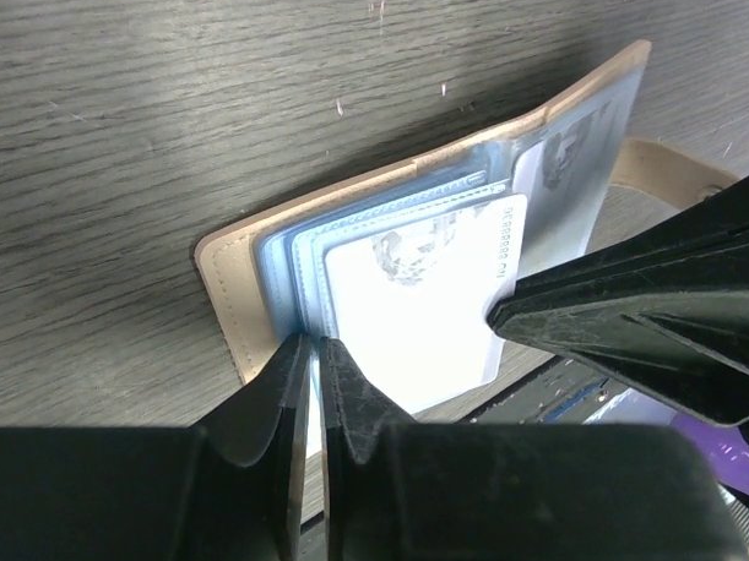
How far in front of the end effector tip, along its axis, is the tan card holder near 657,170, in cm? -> 7.3 centimetres
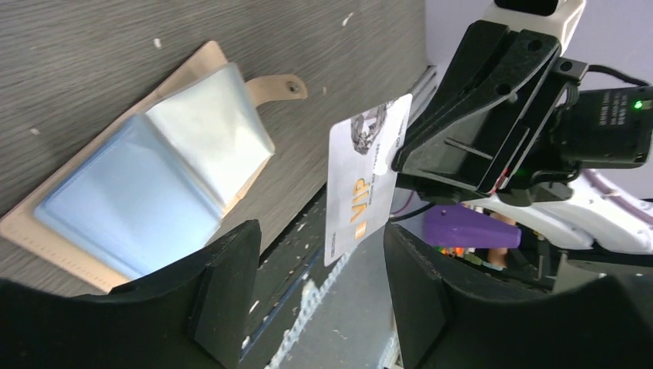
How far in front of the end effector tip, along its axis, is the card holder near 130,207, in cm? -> 2.9 centimetres
